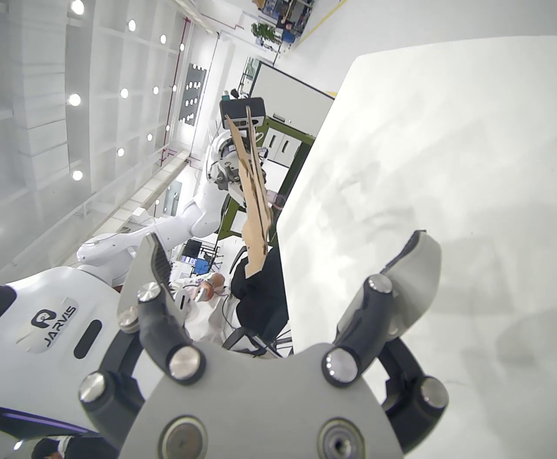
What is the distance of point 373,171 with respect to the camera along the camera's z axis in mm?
362

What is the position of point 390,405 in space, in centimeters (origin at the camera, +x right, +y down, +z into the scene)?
(3.8, 6.4, 6.4)

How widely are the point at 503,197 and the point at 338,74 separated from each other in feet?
7.883

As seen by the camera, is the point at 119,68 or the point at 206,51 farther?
the point at 206,51

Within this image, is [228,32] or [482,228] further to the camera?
[228,32]

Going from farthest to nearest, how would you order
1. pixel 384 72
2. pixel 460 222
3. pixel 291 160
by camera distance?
1. pixel 291 160
2. pixel 384 72
3. pixel 460 222

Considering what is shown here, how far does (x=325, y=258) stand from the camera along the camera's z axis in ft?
1.444

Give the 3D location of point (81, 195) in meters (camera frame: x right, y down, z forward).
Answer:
(-4.214, -0.423, 4.202)

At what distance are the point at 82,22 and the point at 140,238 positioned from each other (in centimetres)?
520.8

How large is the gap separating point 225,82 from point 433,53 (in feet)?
21.113

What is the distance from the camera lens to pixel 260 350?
956 mm

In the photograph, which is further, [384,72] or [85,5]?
[85,5]

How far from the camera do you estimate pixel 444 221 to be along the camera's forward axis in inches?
8.71

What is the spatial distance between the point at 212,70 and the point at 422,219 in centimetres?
672.2

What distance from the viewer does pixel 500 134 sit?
184mm

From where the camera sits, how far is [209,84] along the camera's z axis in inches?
217.61

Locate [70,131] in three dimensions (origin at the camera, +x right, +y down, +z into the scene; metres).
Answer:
(-4.122, -1.674, 3.823)

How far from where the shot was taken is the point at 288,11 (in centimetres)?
392.0

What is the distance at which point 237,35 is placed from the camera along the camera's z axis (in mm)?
5097

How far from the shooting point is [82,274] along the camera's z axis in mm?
419

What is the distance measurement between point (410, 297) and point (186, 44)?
7310 mm

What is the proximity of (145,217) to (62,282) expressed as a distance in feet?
18.935

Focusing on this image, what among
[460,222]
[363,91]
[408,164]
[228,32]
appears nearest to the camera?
[460,222]
